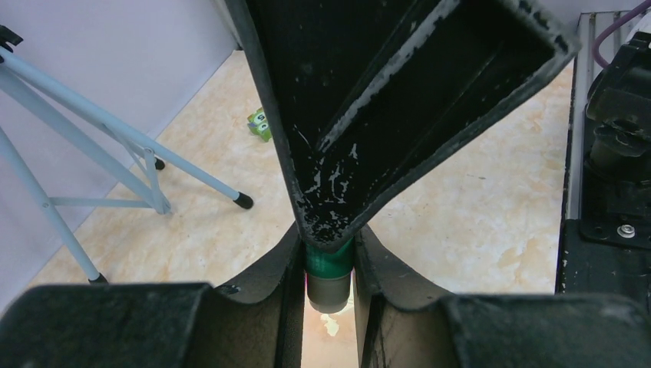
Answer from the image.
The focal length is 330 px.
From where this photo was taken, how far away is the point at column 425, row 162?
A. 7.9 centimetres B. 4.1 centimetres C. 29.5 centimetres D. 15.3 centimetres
A.
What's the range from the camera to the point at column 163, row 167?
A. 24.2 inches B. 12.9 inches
A.
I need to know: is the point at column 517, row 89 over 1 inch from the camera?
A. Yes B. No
A.
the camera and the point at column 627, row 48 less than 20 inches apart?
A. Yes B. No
A.
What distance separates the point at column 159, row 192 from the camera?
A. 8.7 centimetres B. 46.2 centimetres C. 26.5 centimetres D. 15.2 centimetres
B.
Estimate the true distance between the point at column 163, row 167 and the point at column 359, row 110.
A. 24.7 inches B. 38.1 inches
A.
